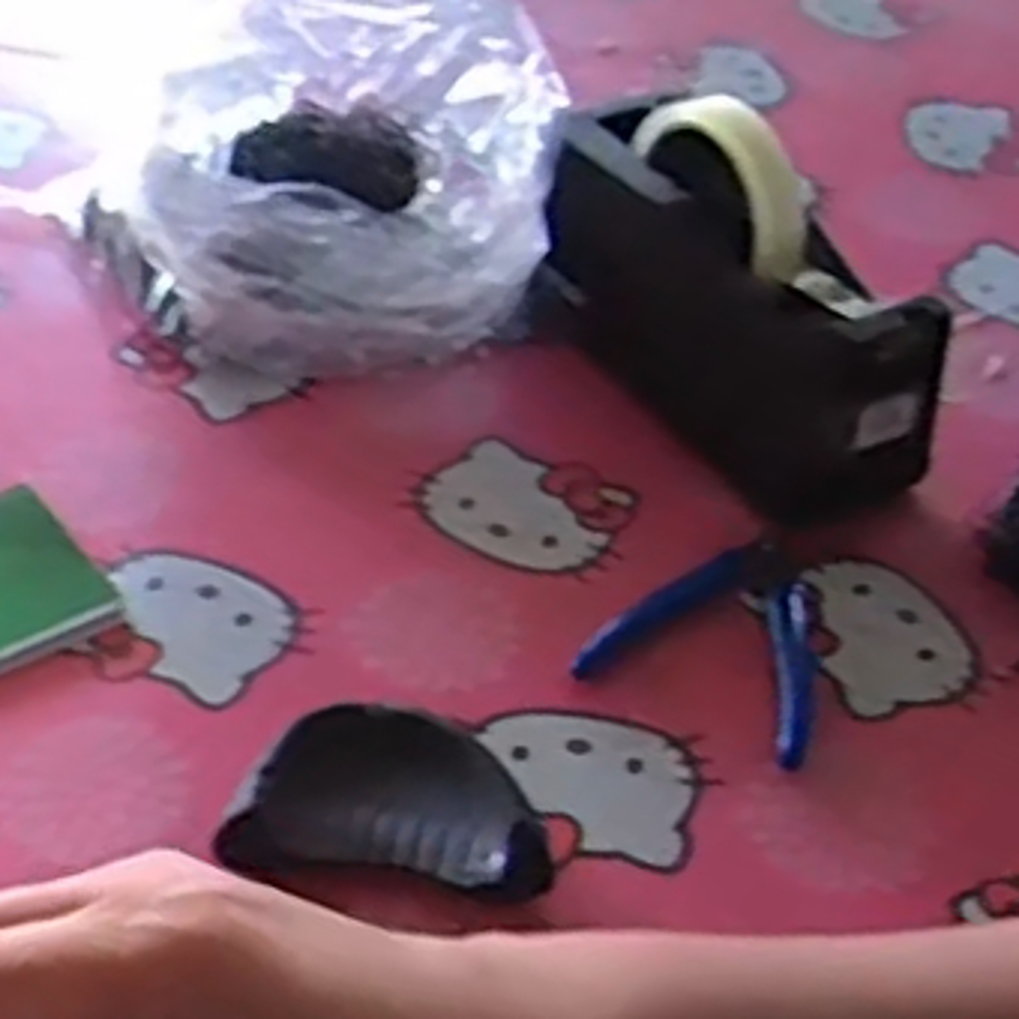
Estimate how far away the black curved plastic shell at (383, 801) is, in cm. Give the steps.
Edges: (213, 839), (554, 870)
Actual span ≈ 11.5 cm
Apparent span = √((554 − 213)² + (870 − 839)²) = 342 px
Focal length ≈ 1690 px
Depth = focal length × actual span / apparent span = 1690 × 11.5 / 342 = 56.8 cm
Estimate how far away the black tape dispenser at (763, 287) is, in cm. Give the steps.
Edges: (568, 117), (921, 479)
Actual span ≈ 21.4 cm
Apparent span = √((921 − 568)² + (479 − 117)²) = 506 px
Depth = focal length × actual span / apparent span = 1690 × 21.4 / 506 = 71.5 cm
